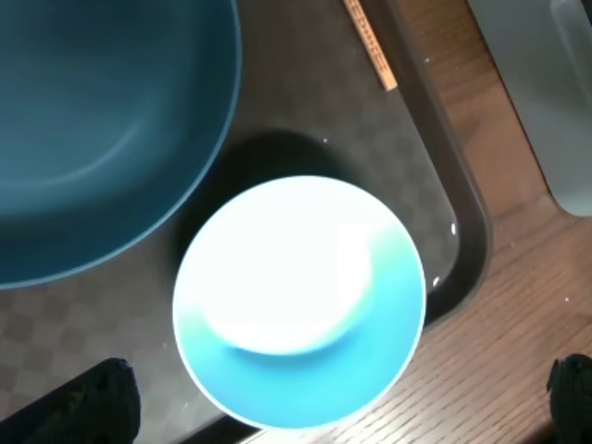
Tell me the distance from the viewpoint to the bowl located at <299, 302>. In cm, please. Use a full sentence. From the viewpoint of this photo, the bowl located at <299, 302> is 27.8 centimetres away.
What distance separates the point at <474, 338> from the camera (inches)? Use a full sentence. The distance from the camera to the point at <474, 338> is 12.0 inches.
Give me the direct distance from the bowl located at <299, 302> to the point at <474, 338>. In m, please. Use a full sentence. The Euclidean distance from the bowl located at <299, 302> to the point at <474, 338> measures 0.116 metres.
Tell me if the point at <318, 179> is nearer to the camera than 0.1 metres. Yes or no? no
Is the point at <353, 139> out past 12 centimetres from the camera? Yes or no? yes
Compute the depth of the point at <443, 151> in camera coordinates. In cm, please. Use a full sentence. From where the picture was taken, the point at <443, 151> is about 28.5 centimetres away.
